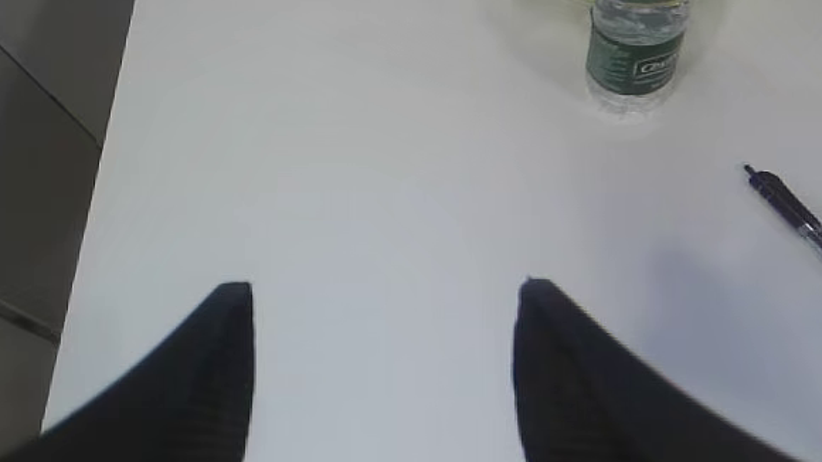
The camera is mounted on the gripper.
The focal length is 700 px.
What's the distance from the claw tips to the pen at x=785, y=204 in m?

0.420m.

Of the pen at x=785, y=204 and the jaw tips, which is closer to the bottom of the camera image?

The jaw tips.

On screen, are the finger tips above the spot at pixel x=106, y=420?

Yes.

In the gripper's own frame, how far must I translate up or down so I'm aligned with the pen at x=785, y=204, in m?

Down by 0.122m.

